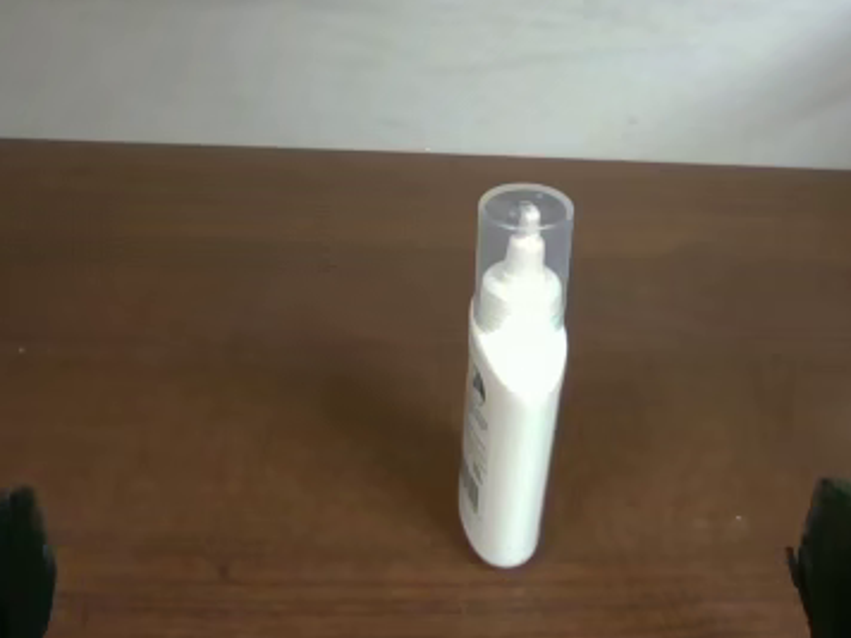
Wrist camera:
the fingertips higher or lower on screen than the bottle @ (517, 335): lower
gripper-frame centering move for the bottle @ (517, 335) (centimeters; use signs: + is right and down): 2.7, 6.0
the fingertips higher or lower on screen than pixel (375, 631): higher
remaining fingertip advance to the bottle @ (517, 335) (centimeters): 13.8
